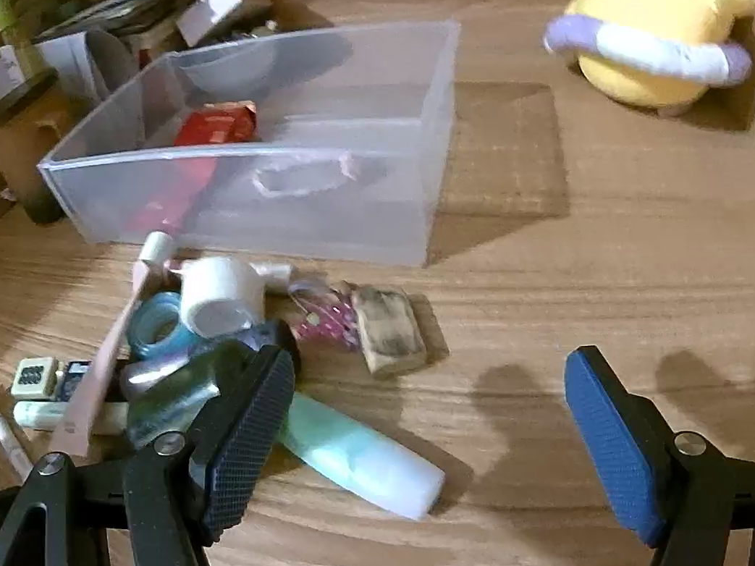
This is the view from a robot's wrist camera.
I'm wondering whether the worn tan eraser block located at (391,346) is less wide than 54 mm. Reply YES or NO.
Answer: YES.
